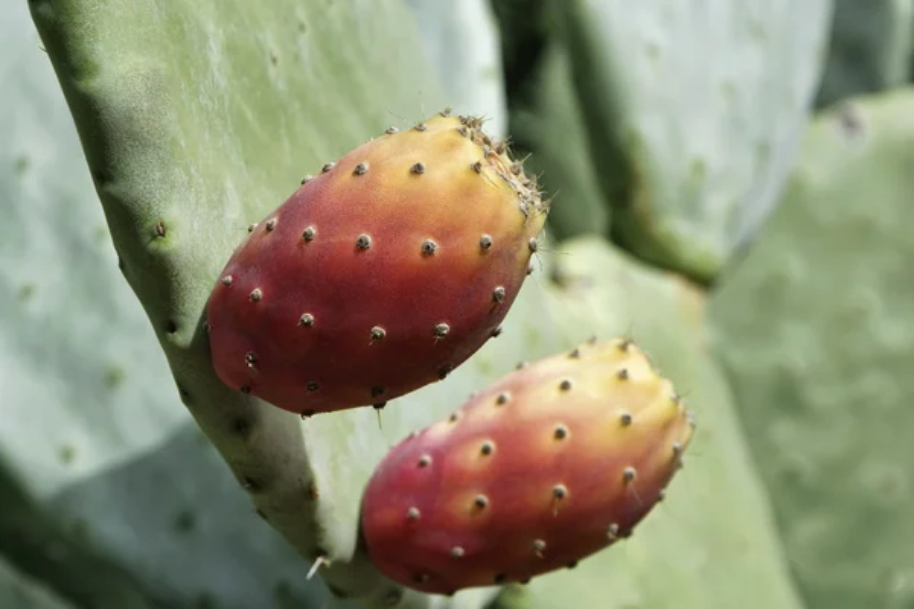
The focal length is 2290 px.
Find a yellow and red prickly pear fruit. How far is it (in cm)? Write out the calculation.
Location: (378, 270)
Edges: (223, 379), (521, 166)
Span in pixels = √((521 − 223)² + (379 − 166)²) = 366 px
True span ≈ 7.2 cm
Depth = focal length × true span / span in pixels = 2290 × 7.2 / 366 = 45.0 cm
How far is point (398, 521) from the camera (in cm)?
50.4
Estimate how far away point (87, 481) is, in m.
0.598
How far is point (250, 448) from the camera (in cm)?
47.9
